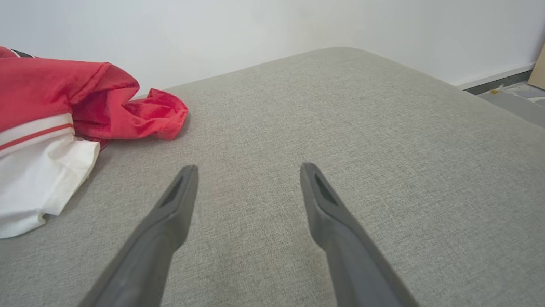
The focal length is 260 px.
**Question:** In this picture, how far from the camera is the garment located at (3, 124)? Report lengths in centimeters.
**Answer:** Around 19.3 centimeters

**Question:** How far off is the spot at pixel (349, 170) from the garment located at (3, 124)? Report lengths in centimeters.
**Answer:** Around 28.9 centimeters

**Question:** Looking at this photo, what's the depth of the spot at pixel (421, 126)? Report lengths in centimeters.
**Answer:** Around 24.7 centimeters

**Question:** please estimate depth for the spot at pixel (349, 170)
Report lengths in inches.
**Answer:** Around 8.3 inches

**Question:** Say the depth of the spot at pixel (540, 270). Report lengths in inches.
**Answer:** Around 5.5 inches

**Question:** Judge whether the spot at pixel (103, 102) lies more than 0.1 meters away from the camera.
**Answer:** Yes

